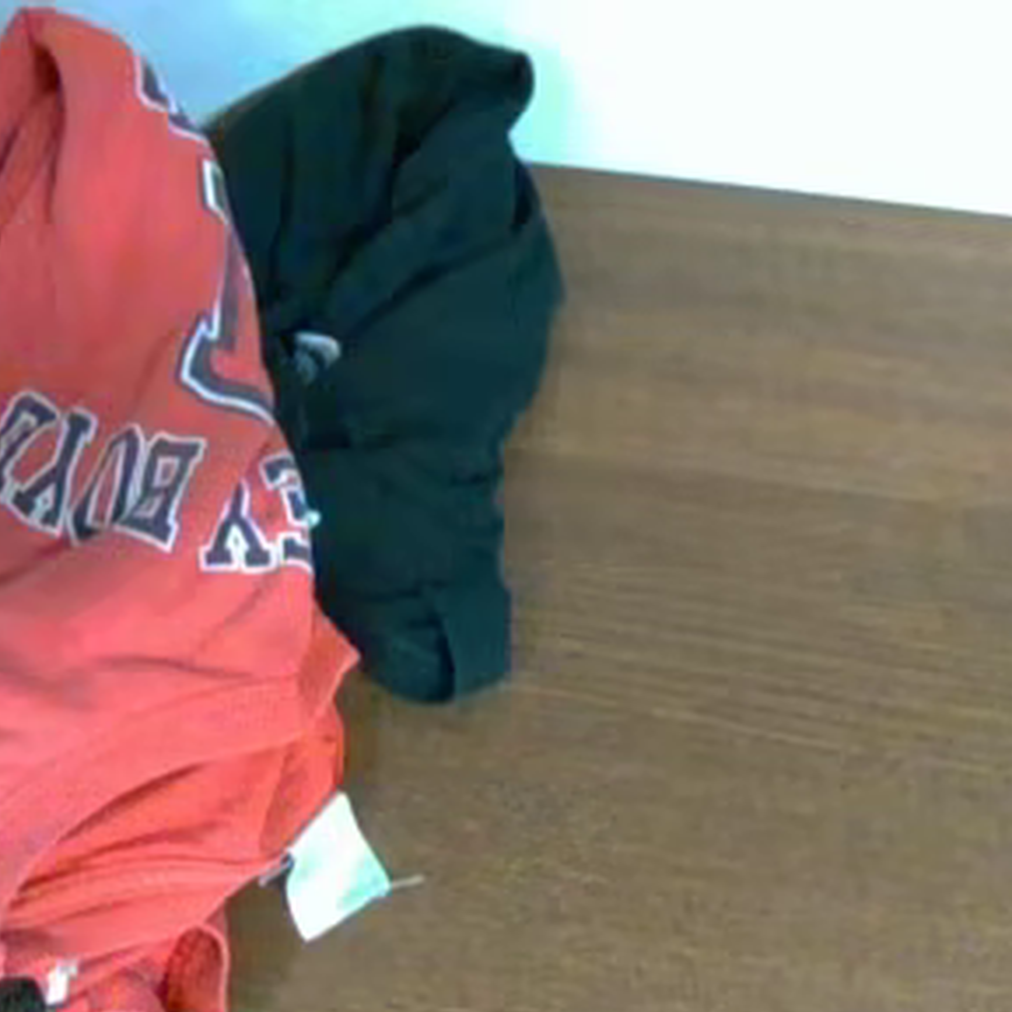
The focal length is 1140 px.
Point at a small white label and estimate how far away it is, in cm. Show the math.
Location: (341, 877)
Edges: (305, 829), (350, 916)
Apparent size = √((350 − 305)² + (916 − 829)²) = 98 px
Real size ≈ 3.2 cm
Distance = focal length × real size ÷ apparent size = 1140 × 3.2 ÷ 98 = 37.2 cm
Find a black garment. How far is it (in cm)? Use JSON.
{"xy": [379, 180], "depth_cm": 42.9}
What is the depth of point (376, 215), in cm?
42.8
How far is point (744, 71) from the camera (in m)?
0.447
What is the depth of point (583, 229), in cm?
48.4
